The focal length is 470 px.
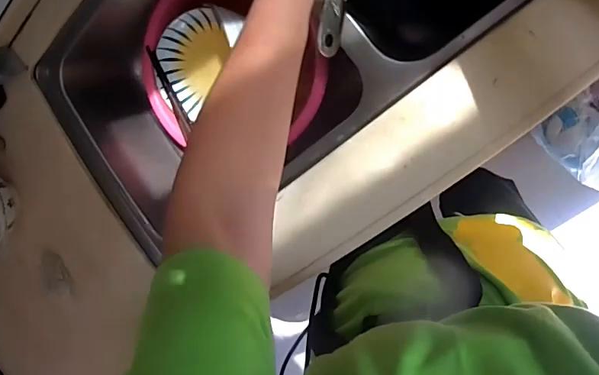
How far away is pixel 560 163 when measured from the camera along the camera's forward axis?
87.5cm

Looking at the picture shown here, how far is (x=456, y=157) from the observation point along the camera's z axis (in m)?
0.459

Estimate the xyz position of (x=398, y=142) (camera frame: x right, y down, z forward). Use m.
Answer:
(0.101, -0.046, 0.476)

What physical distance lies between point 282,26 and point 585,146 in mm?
788

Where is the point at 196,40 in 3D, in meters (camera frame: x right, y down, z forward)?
(-0.162, -0.226, 0.695)

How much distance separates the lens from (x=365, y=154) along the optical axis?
48.7 centimetres

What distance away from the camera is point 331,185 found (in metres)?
0.503

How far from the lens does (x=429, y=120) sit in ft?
1.506

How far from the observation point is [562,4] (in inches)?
15.10

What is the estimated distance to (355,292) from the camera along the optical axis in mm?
470

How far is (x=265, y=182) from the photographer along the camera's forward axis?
0.312m

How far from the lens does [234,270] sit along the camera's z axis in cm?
24.9

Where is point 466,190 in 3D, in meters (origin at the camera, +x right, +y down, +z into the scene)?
(0.347, 0.009, 0.937)
